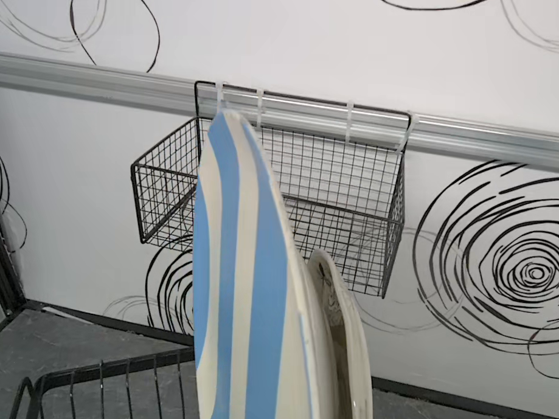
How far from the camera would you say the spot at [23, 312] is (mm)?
That's 793 mm.
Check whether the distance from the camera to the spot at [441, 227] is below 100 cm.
yes
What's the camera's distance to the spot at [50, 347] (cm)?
The spot at [50, 347] sits about 72.5 cm away.
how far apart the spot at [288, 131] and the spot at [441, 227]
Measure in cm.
roughly 24.5 cm
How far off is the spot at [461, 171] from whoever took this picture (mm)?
Close to 508 mm.
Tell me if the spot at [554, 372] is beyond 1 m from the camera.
no
